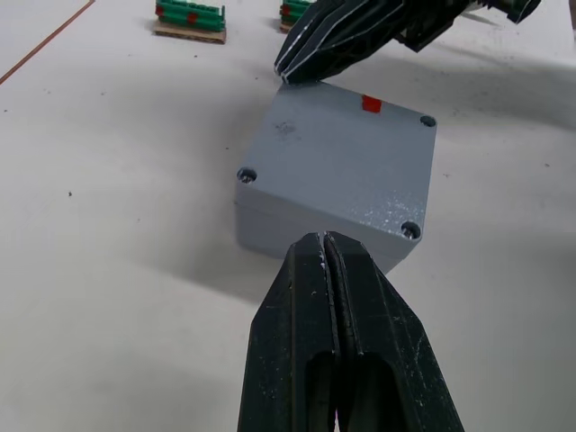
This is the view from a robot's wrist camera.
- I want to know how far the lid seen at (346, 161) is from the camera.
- 14.6cm
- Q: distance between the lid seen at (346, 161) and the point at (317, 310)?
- 9.2cm
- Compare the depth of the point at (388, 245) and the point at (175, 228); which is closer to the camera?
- the point at (388, 245)
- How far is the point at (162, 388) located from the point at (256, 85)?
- 18.7cm
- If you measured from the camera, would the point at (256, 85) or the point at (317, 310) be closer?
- the point at (317, 310)
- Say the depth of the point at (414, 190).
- 14.3cm
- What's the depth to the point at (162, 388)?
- 14.6cm
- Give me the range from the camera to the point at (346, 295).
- 6.6cm
